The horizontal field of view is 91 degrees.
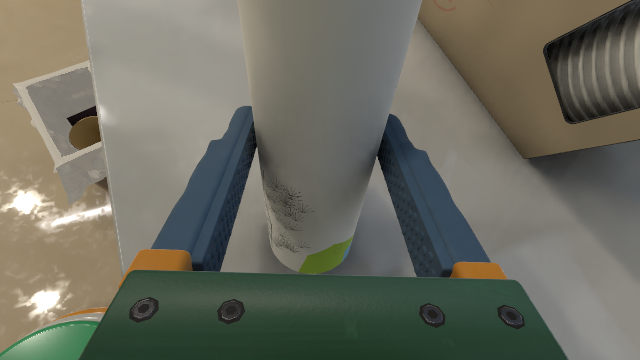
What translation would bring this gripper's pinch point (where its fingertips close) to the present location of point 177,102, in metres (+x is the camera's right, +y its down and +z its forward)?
(-0.111, -0.032, 0.080)

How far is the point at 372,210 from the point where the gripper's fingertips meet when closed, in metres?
0.094

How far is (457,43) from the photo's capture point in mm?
307

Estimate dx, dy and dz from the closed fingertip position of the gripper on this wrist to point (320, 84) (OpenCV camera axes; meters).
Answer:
(0.001, -0.002, -0.064)

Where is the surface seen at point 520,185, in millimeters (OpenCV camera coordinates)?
(171, 5, 267)

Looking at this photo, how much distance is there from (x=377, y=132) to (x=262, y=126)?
0.046 meters

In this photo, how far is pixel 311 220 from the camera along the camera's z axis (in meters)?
0.143

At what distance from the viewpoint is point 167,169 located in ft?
0.723

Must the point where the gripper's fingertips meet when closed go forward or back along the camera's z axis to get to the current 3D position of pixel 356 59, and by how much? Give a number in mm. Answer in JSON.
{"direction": "back", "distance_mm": 68}

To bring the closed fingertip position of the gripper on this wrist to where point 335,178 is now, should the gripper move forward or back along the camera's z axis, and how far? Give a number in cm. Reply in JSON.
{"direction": "back", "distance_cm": 3.8}

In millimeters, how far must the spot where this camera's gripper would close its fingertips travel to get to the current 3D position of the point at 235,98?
120

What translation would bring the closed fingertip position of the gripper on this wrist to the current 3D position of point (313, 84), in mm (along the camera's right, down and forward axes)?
(-1, -2, -64)

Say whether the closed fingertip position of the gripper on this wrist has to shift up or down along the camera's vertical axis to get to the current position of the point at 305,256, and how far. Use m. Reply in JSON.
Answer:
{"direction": "down", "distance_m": 0.069}

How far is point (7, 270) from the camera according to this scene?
2.814 feet

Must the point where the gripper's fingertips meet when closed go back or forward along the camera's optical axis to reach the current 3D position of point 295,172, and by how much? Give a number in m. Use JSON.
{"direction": "back", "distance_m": 0.039}

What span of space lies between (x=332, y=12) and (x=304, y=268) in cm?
12.4

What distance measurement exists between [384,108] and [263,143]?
51 mm

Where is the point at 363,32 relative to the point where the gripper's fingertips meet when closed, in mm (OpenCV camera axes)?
(14, -14, -73)

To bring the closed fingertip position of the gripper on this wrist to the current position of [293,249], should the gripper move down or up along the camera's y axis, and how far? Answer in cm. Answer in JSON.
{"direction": "down", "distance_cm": 6.5}

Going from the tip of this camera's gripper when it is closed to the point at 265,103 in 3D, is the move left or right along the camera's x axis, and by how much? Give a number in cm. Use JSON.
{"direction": "left", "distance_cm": 1.9}
